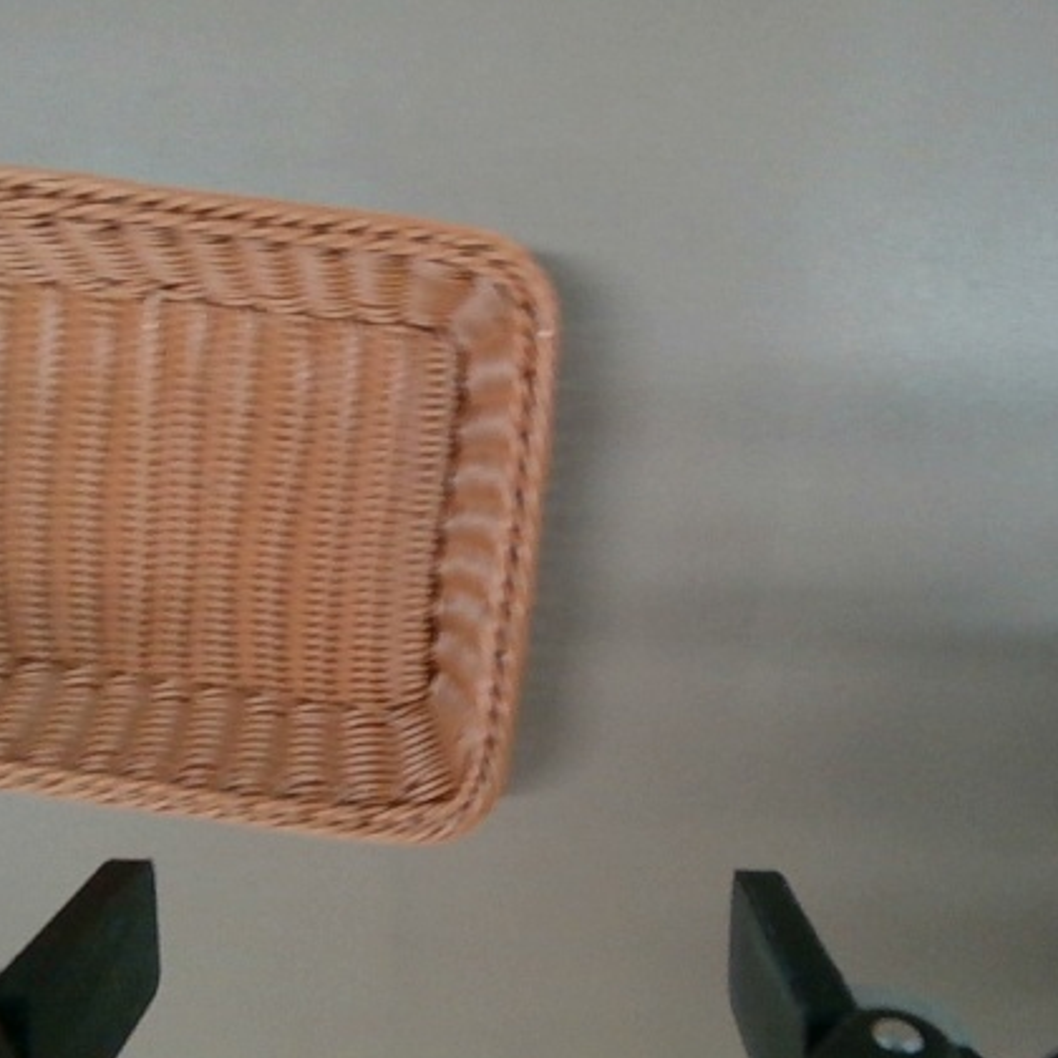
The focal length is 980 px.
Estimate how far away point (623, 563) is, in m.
0.440
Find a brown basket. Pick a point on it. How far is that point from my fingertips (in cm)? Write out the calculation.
Where the fingertips would meet: at (445, 921), depth ~ 16.4 cm
Brown basket: at (109, 492), depth ~ 43.1 cm
Ahead = object depth - fingertip depth = 43.1 - 16.4 = 26.7 cm
Right of the fingertips ~ -16.5 cm
Down from the fingertips ~ -8.9 cm
Total distance = sqrt(ahead**2 + right**2 + down**2) = sqrt(26.7**2 + (-16.5)**2 + (-8.9)**2) = 32.6 cm
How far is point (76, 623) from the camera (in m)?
0.443
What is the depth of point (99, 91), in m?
0.403
